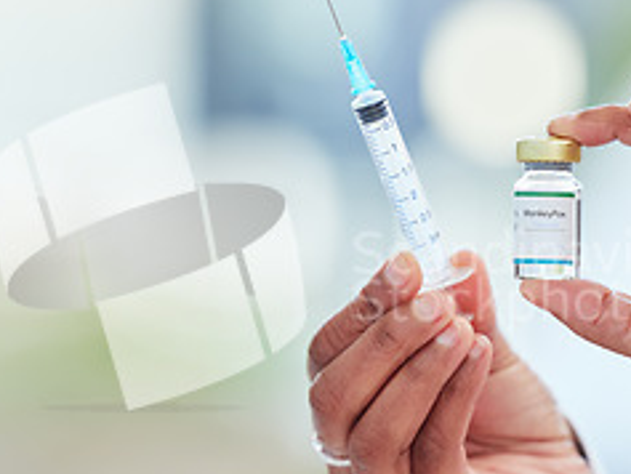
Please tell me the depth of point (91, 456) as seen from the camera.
About 46.9 cm

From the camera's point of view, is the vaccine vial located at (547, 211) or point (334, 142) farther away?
Point (334, 142)

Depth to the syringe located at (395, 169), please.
About 36.2 cm

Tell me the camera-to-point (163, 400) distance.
About 47.7 cm

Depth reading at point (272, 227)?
About 49.2 cm

